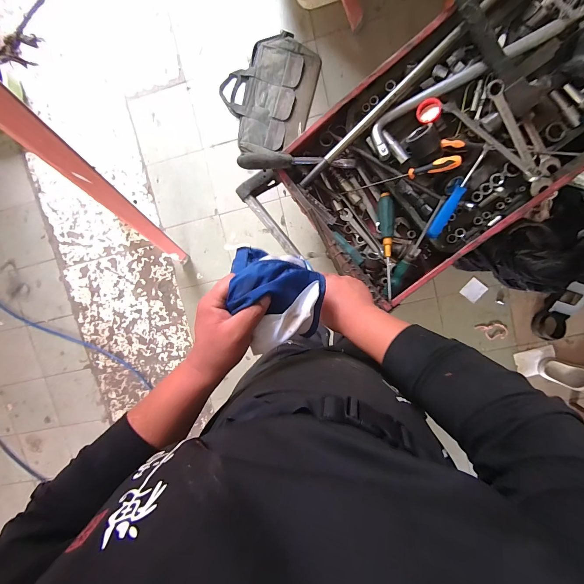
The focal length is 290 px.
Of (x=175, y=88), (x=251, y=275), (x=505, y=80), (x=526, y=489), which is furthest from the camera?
(x=175, y=88)

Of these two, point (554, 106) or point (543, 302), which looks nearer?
point (554, 106)

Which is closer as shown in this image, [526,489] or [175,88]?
[526,489]

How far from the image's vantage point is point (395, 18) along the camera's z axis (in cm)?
122.8

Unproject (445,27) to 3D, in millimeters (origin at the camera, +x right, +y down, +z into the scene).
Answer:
(269, -462, 515)

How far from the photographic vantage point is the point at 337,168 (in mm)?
628

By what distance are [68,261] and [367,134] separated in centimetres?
159.8

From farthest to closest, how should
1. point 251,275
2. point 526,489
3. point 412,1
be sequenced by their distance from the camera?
1. point 412,1
2. point 251,275
3. point 526,489

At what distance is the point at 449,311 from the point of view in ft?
4.605

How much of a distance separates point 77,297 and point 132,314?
0.294 meters

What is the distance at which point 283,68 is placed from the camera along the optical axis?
1280 mm

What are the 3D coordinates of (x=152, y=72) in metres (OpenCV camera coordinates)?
(-0.652, -1.024, 1.375)

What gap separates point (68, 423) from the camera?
168.4cm

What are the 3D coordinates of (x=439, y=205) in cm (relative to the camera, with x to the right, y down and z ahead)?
(28.2, -16.5, 56.3)

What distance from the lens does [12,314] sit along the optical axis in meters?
1.545

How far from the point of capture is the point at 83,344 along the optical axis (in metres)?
1.568

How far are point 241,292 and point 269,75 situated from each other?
4.332 feet

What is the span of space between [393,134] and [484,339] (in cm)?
119.9

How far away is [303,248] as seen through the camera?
1.425 meters

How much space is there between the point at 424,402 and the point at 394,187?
412 millimetres

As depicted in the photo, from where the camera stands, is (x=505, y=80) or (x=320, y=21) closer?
(x=505, y=80)

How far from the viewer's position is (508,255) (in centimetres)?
123.0

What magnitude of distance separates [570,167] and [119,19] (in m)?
1.875
